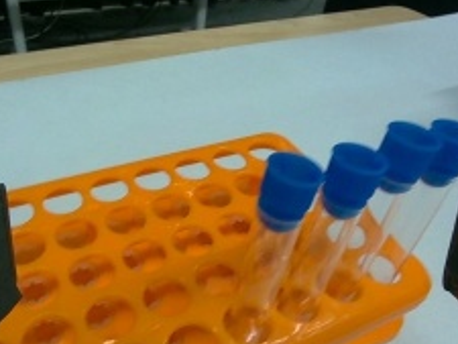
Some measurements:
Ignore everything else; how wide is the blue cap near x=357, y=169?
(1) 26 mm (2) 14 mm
(2)
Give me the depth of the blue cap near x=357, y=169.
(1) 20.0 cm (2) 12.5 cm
(2)
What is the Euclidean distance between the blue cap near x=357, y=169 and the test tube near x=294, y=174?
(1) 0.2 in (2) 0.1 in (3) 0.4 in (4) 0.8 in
(4)
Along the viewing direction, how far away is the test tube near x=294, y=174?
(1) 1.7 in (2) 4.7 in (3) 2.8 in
(2)
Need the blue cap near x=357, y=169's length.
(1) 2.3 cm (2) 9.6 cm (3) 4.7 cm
(1)
